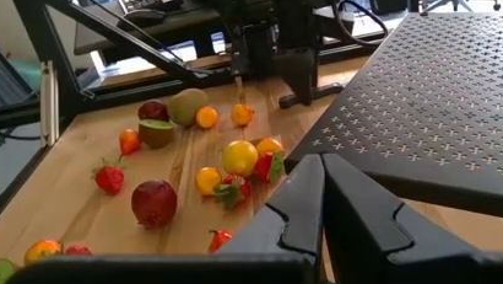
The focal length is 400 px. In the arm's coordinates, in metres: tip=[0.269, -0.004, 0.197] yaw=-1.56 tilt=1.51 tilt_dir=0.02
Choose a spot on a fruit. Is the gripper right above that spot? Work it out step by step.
Fruit: pixel (153, 198)
Going straight down, the gripper lands: below the image
Offset right in the image ≈ -0.183 m
Offset up in the image ≈ 0.239 m
Image right, in the arm's axes = (cos(yaw), sin(yaw)) = (cos(-1.56), sin(-1.56)) = (0.011, -1.000)
Image up, in the arm's axes = (-sin(yaw), cos(yaw)) = (1.000, 0.011)
Move = offset right × image right + offset up × image up = -0.183 × (0.011, -1.000) + 0.239 × (1.000, 0.011) = (0.237, 0.186) m
New position = tip + move = (0.269, -0.004) + (0.237, 0.186) = (0.506, 0.182) m
Distance to move = √(0.237² + 0.186²) = 0.301 m
Lined up (within 0.02 m)? 0.301 ≥ 0.02, so no
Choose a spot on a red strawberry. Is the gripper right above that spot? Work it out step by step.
Red strawberry: pixel (233, 191)
Going straight down, the gripper lands: below the image
Offset right in the image ≈ -0.105 m
Offset up in the image ≈ 0.254 m
Image right, in the arm's axes = (cos(yaw), sin(yaw)) = (cos(-1.56), sin(-1.56)) = (0.011, -1.000)
Image up, in the arm's axes = (-sin(yaw), cos(yaw)) = (1.000, 0.011)
Move = offset right × image right + offset up × image up = -0.105 × (0.011, -1.000) + 0.254 × (1.000, 0.011) = (0.253, 0.108) m
New position = tip + move = (0.269, -0.004) + (0.253, 0.108) = (0.522, 0.104) m
Distance to move = √(0.253² + 0.108²) = 0.275 m
Lined up (within 0.02 m)? 0.275 ≥ 0.02, so no
